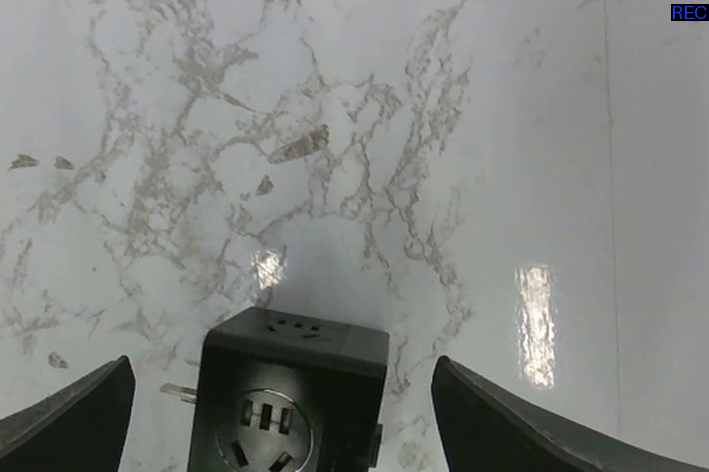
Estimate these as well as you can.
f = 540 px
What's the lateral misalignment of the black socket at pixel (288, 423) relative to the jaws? Right by 0.2 cm.
